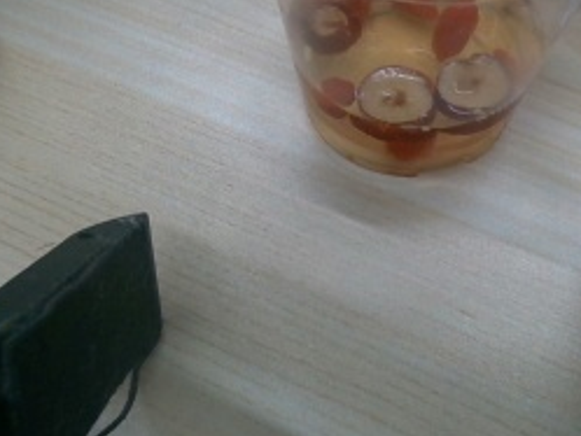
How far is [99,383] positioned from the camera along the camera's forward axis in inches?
2.78

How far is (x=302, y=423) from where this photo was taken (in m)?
0.090

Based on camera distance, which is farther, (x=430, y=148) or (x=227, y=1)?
(x=227, y=1)

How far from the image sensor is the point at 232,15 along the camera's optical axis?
0.133 m

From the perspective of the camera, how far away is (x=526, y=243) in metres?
0.097

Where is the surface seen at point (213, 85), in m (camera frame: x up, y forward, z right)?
(0.032, 0.123, -0.018)

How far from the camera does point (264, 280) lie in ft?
0.332

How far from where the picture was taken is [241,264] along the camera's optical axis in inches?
4.07

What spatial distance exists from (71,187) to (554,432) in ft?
0.351

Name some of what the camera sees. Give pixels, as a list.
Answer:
- clear cup (421,47)

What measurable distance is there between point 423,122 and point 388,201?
20 millimetres

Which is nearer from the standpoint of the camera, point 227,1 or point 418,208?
point 418,208

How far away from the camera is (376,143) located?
0.099 metres

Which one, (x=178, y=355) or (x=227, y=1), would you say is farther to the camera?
(x=227, y=1)

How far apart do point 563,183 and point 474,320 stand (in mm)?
37

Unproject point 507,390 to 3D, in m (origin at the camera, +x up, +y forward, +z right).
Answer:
(-0.031, 0.087, 0.038)

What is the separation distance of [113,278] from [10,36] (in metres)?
0.098

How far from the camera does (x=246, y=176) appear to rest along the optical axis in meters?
0.112
